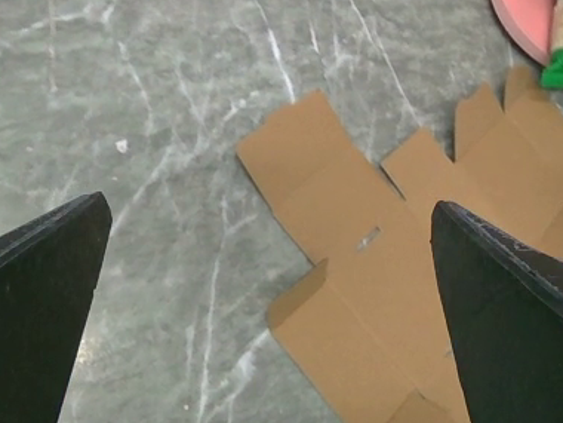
Input: Lateral offset, tool tip to the cardboard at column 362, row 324?
Output: Right by 5.9 cm
Input: How much reach is still needed along the approach axis to get level with the cardboard?
Output: 9.2 cm
